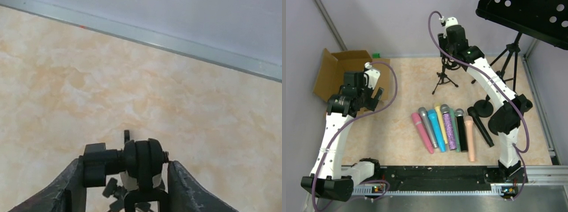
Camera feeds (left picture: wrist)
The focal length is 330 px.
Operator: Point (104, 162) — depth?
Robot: 15 centimetres.
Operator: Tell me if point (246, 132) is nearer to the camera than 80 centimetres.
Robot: Yes.
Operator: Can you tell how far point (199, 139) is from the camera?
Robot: 45 centimetres.
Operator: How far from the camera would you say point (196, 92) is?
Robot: 47 centimetres from the camera.
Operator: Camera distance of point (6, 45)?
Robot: Its depth is about 49 centimetres.
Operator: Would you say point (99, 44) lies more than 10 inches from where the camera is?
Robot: Yes.
